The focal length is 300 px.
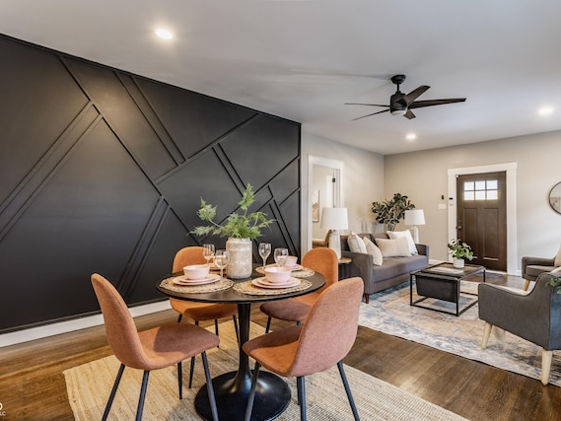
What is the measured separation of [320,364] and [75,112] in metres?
3.20

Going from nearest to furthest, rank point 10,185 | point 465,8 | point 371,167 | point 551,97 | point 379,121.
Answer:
point 465,8
point 10,185
point 551,97
point 379,121
point 371,167

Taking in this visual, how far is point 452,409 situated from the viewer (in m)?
1.80

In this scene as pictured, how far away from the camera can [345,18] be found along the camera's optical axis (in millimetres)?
2385

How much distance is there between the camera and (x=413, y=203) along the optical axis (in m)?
7.09

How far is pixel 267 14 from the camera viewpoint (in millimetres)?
2360

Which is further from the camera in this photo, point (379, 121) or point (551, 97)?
point (379, 121)

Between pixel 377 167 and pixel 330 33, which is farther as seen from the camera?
pixel 377 167

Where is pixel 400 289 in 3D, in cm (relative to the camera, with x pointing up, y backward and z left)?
(-122, -464, -187)

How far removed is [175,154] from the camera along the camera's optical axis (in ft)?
12.2

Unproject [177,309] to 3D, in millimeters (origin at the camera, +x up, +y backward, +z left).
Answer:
(-725, -2256, 751)

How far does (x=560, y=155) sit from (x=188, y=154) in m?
6.27

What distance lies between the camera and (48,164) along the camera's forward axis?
2.89 meters

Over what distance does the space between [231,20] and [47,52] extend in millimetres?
1839

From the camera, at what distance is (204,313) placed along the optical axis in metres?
2.18

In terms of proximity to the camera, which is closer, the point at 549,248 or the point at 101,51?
the point at 101,51

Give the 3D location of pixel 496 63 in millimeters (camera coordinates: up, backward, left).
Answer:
(1484, -2998, -2184)

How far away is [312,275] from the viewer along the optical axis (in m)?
1.99

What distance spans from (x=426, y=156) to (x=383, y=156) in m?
1.07

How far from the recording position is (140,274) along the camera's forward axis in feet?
11.4

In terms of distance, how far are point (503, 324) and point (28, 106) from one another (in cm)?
444

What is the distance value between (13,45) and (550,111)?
257 inches

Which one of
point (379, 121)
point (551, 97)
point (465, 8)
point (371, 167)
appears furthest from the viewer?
point (371, 167)
